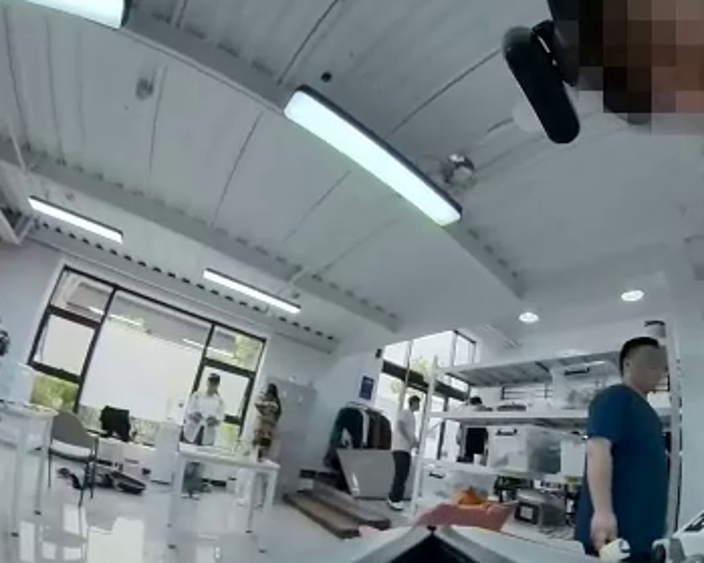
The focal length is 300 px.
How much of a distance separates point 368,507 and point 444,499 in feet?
6.358

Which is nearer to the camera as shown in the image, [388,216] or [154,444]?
[388,216]

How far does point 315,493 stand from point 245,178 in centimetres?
423.1

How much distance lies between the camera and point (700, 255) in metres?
1.453

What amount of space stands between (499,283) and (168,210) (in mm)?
3376

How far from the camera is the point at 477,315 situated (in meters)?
3.250

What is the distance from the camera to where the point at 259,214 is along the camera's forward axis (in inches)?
120.21

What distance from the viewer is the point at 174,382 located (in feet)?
14.745

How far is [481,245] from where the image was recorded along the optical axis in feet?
8.382

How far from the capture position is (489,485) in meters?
1.971

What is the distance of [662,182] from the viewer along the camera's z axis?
1.402m

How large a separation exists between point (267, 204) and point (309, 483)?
172.28 inches

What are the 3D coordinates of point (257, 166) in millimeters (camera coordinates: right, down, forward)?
(-753, -917, 2512)

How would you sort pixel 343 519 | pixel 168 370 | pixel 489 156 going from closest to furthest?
pixel 489 156
pixel 343 519
pixel 168 370

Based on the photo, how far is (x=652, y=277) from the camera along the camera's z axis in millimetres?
1766

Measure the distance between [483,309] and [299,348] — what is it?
3438mm

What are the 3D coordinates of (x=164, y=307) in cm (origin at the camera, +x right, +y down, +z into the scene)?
(-302.1, 27.6, 480.8)

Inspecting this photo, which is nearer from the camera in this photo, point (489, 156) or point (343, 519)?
point (489, 156)

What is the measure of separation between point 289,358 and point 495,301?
3.659 metres

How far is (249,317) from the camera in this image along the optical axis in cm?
514.7

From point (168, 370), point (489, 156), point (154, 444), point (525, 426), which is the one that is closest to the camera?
point (525, 426)

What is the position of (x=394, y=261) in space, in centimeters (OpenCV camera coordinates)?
(42.6, -21.3, 318.1)
